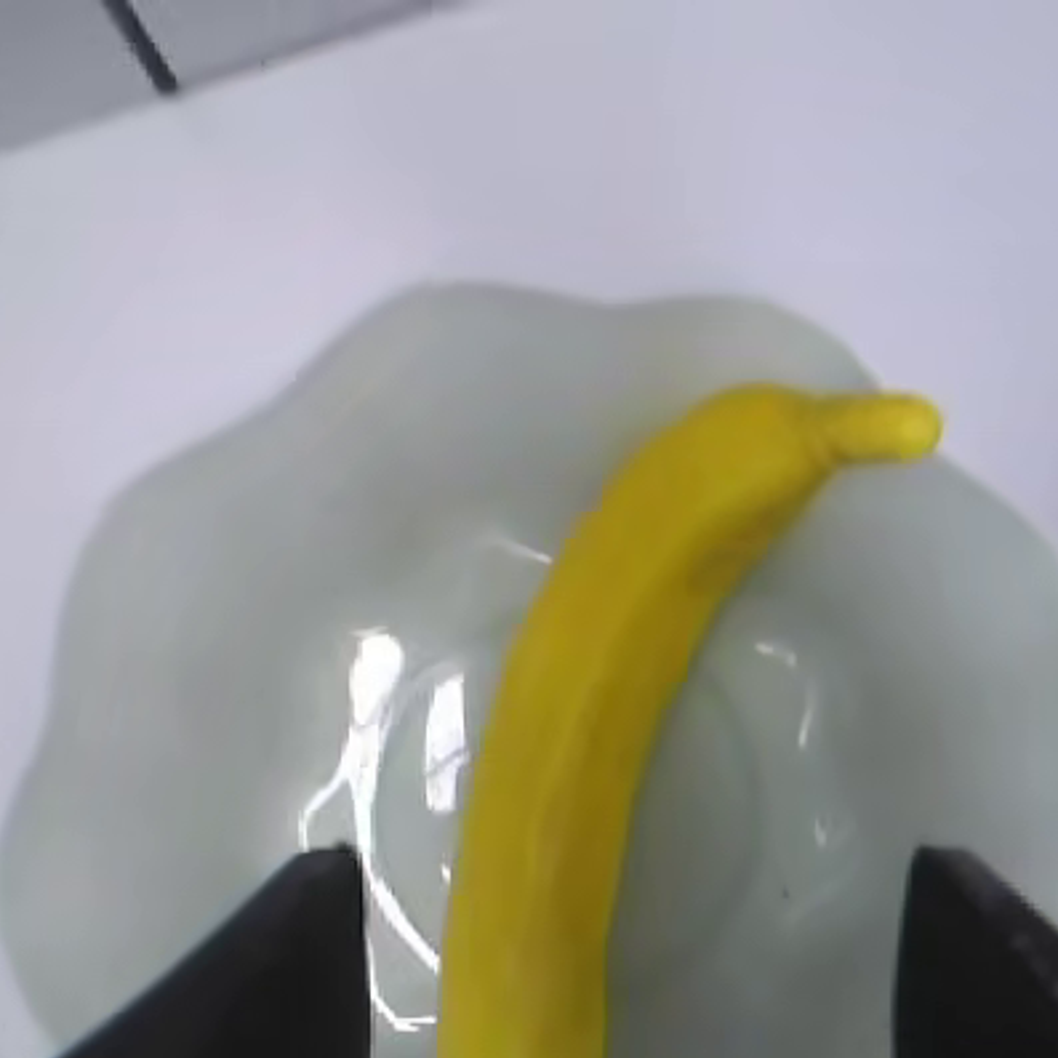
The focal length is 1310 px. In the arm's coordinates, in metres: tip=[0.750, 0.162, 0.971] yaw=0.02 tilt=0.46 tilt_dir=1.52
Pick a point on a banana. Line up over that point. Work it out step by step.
Banana: pixel (590, 798)
Going straight down, the gripper lands at: (587, 802)
Error right in the image ≈ 0.001 m
Error up in the image ≈ 0.001 m
Image right, in the arm's axes = (cos(yaw), sin(yaw)) = (cos(0.02), sin(0.02)) = (1.000, 0.020)
Image up, in the arm's axes = (-sin(yaw), cos(yaw)) = (-0.020, 1.000)
Move = error right × image right + error up × image up = 0.001 × (1.000, 0.020) + 0.001 × (-0.020, 1.000) = (0.001, 0.001) m
New position = tip + move = (0.750, 0.162) + (0.001, 0.001) = (0.751, 0.163) m
Distance to move = √(0.001² + 0.001²) = 0.001 m
Lined up before the move (within 0.02 m)? 0.001 < 0.02, so yes
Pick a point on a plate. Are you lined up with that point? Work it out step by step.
Plate: pixel (201, 670)
Going straight down, the gripper lands at: (587, 802)
Error right in the image ≈ -0.082 m
Error up in the image ≈ 0.028 m
Image right, in the arm's axes = (cos(yaw), sin(yaw)) = (cos(0.02), sin(0.02)) = (1.000, 0.020)
Image up, in the arm's axes = (-sin(yaw), cos(yaw)) = (-0.020, 1.000)
Move = error right × image right + error up × image up = -0.082 × (1.000, 0.020) + 0.028 × (-0.020, 1.000) = (-0.083, 0.026) m
New position = tip + move = (0.750, 0.162) + (-0.083, 0.026) = (0.667, 0.188) m
Distance to move = √((-0.083)² + 0.026²) = 0.087 m
Lined up (within 0.02 m)? 0.087 ≥ 0.02, so no
